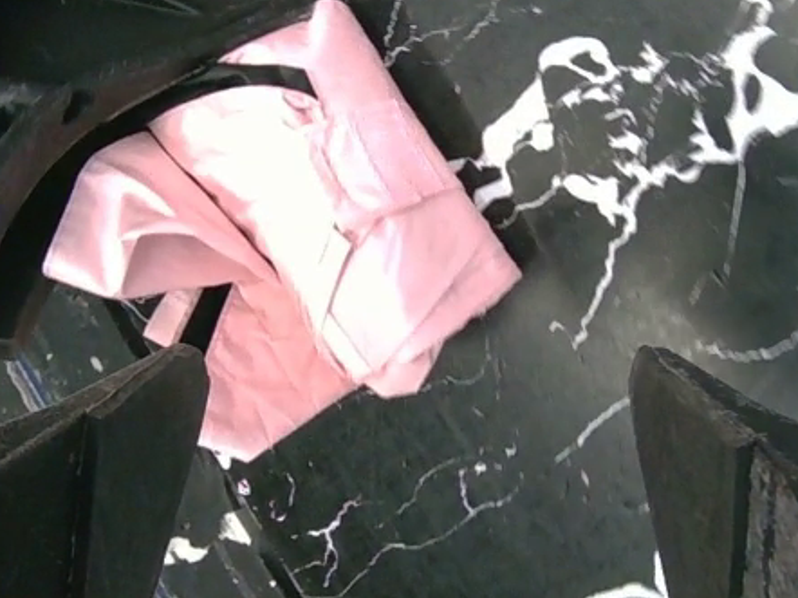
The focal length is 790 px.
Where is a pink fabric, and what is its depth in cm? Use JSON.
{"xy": [286, 194], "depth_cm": 20.4}
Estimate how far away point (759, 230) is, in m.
0.213
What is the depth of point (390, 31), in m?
0.248
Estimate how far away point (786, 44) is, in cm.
20.1
